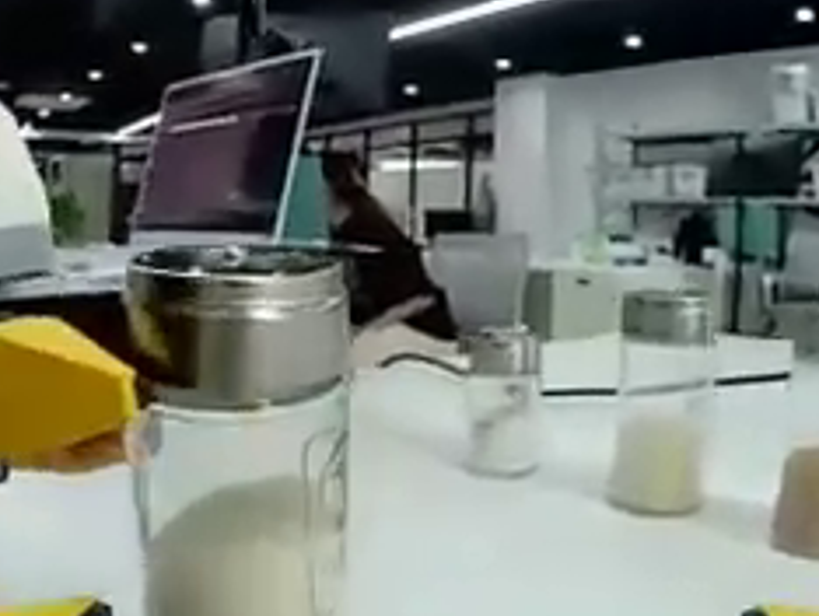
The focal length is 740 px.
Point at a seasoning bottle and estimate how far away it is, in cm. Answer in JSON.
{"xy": [656, 477], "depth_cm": 37.8}
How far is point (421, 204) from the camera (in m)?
6.334
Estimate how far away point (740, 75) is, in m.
5.260
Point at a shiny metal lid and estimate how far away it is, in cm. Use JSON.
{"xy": [236, 327], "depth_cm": 12.4}
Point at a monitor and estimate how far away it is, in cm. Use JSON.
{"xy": [229, 134], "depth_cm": 88.6}
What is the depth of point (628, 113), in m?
5.810
